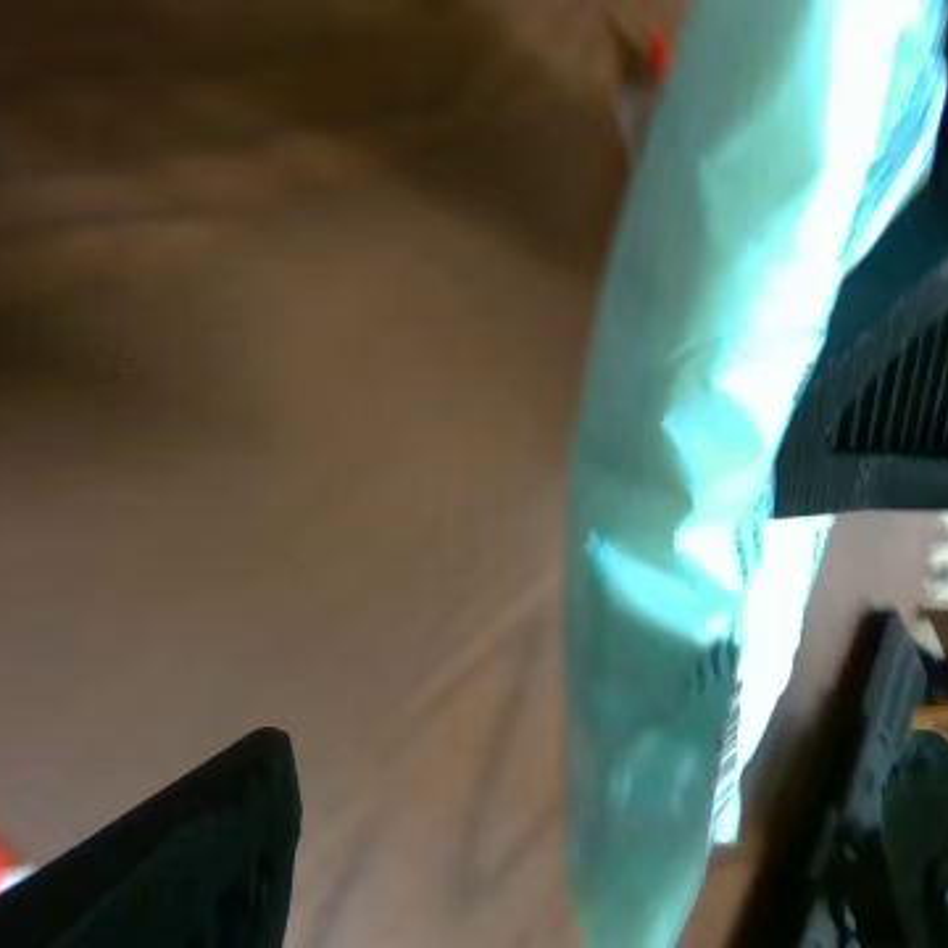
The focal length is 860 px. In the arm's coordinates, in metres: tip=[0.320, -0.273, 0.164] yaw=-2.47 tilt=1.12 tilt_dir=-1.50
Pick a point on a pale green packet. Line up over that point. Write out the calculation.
Pale green packet: at (793, 135)
Where the gripper would land: (576, 778)
Gap right in the image ≈ -0.021 m, ignoring height (the point only appears right of the landing spot because of the viewpoint)
Gap up in the image ≈ 0.050 m
Image right, in the arm's axes = (cos(yaw), sin(yaw)) = (cos(-2.47), sin(-2.47)) = (-0.783, -0.622)
Image up, in the arm's axes = (-sin(yaw), cos(yaw)) = (0.622, -0.783)
Move = gap right × image right + gap up × image up = -0.021 × (-0.783, -0.622) + 0.050 × (0.622, -0.783) = (0.048, -0.026) m
Goal = tip + move = (0.320, -0.273) + (0.048, -0.026) = (0.368, -0.299) m
Length of the move = √(0.048² + (-0.026)²) = 0.055 m
Lined up before moving (within 0.02 m)? 0.055 ≥ 0.02, so no
